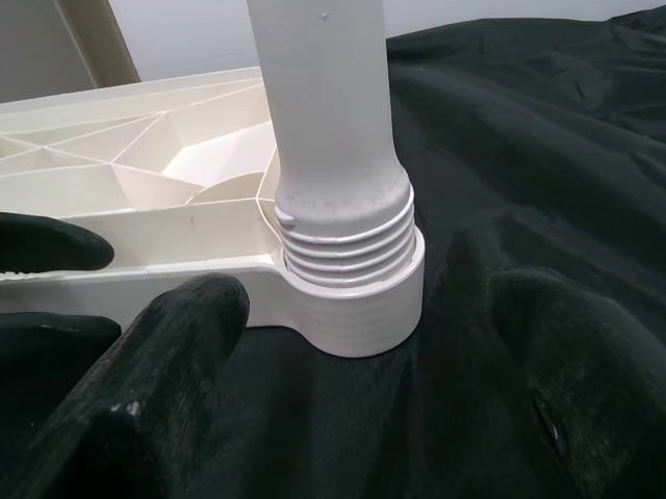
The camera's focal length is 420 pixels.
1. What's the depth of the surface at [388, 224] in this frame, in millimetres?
Around 144 mm.
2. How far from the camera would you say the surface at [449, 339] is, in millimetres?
Around 178 mm.
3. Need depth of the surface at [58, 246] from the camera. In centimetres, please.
Around 17.7 cm.
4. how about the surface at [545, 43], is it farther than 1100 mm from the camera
Nope.
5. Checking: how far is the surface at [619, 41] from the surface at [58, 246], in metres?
Around 0.569 m.
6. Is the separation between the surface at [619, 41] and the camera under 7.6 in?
Nope.
